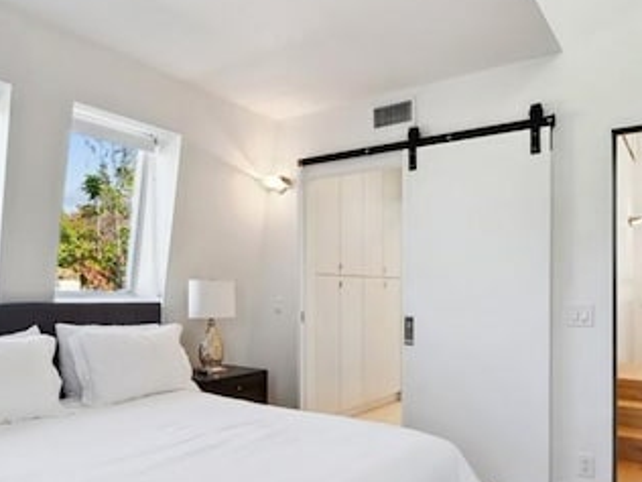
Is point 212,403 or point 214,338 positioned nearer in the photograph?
point 212,403

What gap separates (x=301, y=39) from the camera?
130 inches

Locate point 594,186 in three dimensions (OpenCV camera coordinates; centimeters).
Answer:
(157, -30, 327)

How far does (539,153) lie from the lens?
339 centimetres

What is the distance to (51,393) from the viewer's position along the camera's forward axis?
8.03 ft

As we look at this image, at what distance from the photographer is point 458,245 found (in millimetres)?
3618

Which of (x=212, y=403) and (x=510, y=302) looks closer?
(x=212, y=403)

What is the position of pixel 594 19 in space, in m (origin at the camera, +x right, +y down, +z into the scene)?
(1.54, -1.23, 3.31)

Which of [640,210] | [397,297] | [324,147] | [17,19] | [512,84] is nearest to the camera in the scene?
[17,19]

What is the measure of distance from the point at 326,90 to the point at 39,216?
83.6 inches

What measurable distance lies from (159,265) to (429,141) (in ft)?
6.79

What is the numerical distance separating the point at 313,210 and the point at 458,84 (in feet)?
4.87

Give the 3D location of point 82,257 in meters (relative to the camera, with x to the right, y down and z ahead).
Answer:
(-1.57, 0.12, 3.52)

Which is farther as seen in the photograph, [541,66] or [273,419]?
[541,66]

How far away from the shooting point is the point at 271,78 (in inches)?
151

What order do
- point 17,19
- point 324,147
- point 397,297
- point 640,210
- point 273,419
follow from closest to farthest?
1. point 273,419
2. point 17,19
3. point 324,147
4. point 397,297
5. point 640,210

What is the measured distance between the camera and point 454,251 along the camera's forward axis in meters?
3.63

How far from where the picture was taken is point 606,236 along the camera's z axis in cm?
319

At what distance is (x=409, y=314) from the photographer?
3.76 m

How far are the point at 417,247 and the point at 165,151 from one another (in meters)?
1.91

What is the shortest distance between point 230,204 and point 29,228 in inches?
62.9

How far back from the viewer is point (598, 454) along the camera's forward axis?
308 cm

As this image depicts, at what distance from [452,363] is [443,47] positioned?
1.95 m
